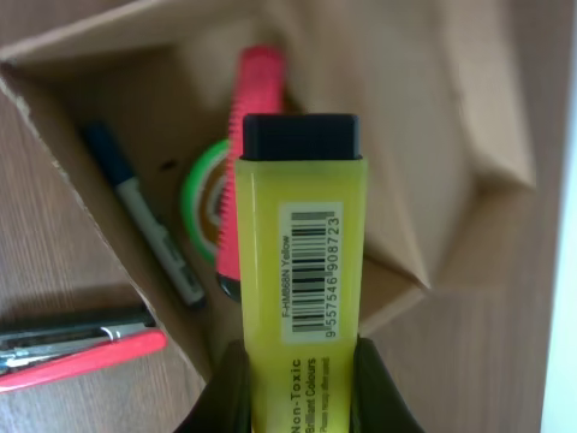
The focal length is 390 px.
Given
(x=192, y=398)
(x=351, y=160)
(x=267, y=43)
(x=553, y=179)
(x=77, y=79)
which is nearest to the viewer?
(x=351, y=160)

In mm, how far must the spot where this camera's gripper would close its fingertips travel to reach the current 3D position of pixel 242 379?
24

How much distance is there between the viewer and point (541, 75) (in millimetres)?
374

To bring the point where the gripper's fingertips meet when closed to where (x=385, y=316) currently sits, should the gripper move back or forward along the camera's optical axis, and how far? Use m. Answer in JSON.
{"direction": "forward", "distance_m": 0.135}

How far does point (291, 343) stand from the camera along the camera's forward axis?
81 millimetres

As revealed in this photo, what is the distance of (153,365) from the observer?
0.939 ft

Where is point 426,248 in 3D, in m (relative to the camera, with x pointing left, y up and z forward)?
(-0.087, -0.020, 0.244)

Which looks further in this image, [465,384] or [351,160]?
[465,384]

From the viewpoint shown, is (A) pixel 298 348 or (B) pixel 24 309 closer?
(A) pixel 298 348

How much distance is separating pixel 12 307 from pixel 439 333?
1.183 feet

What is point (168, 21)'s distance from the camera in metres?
0.211

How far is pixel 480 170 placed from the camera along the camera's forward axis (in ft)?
1.090

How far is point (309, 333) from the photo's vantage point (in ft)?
0.266

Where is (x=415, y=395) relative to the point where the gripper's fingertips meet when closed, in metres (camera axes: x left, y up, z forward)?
(-0.127, -0.149, 0.300)

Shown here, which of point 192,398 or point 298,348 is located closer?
point 298,348

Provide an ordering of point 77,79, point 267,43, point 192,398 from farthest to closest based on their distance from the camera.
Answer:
1. point 192,398
2. point 267,43
3. point 77,79

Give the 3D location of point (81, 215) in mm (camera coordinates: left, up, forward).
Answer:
(131, 0, 250)

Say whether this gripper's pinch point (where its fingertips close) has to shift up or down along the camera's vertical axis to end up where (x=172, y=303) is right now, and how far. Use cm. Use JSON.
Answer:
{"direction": "down", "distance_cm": 2.1}

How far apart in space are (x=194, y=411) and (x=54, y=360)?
0.233m

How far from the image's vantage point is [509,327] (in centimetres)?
43.1

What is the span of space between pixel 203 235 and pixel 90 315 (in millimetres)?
91

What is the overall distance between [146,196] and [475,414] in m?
0.431

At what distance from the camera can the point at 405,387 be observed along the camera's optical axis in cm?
38.8

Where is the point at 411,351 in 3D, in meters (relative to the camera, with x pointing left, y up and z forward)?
(-0.122, -0.134, 0.380)

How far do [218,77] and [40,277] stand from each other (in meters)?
0.171

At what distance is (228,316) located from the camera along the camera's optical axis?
0.293m

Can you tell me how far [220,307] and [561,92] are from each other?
0.399 meters
